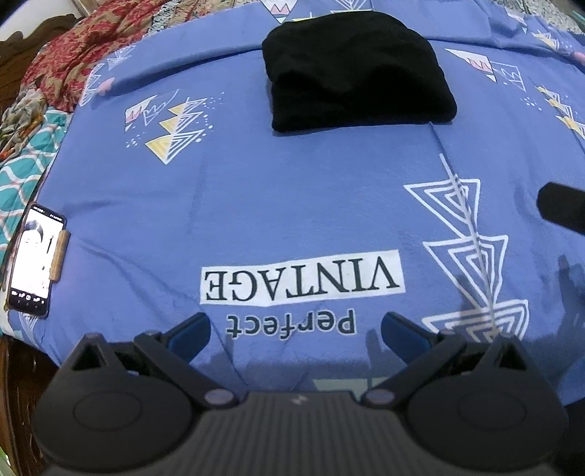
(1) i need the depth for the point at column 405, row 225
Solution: 211 mm
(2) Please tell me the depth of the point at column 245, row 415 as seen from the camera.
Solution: 52 mm
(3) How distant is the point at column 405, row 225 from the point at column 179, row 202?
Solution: 221 mm
